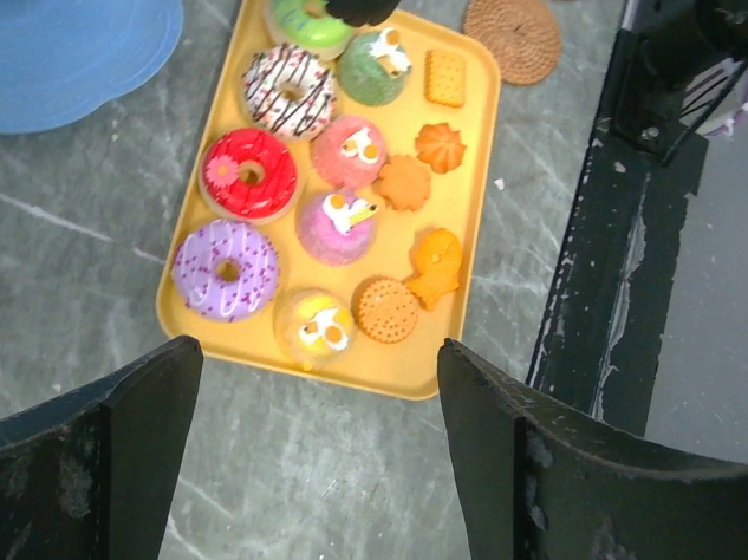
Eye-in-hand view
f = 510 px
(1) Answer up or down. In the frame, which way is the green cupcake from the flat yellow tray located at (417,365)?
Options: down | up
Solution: up
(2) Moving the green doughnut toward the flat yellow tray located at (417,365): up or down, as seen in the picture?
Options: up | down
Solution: down
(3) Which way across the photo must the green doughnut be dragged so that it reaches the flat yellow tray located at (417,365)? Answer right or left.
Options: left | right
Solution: right
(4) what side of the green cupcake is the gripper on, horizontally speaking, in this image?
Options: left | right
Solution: left
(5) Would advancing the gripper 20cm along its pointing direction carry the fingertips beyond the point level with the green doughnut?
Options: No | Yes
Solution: No
